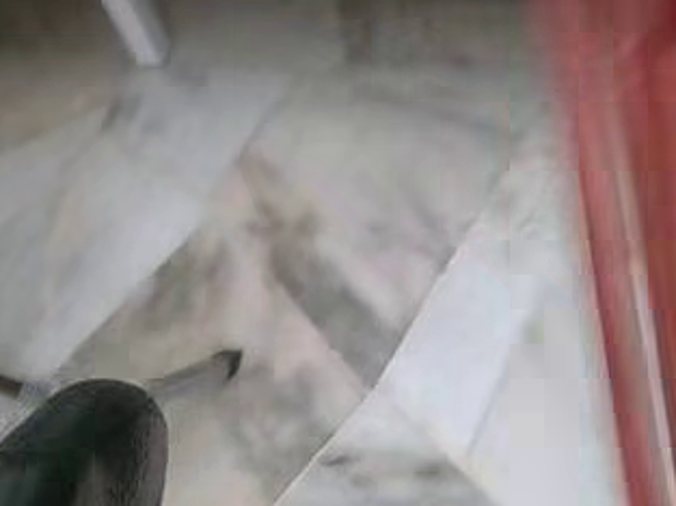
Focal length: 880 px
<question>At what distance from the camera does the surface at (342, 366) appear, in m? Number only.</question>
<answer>0.919</answer>
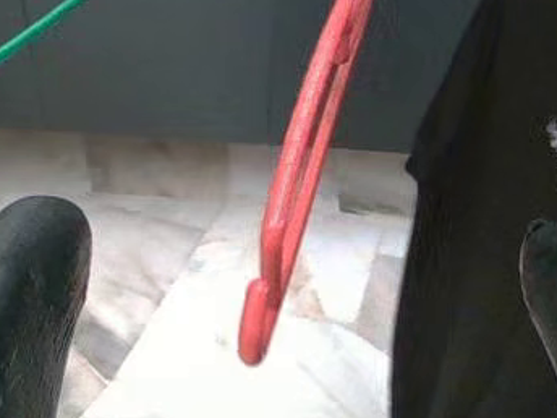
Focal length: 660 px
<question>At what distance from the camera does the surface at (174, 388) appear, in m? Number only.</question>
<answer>0.977</answer>
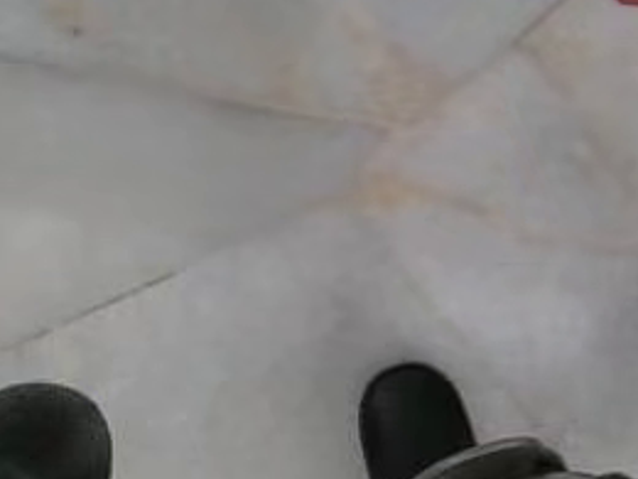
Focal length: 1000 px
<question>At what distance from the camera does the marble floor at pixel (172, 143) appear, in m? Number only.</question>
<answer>0.636</answer>
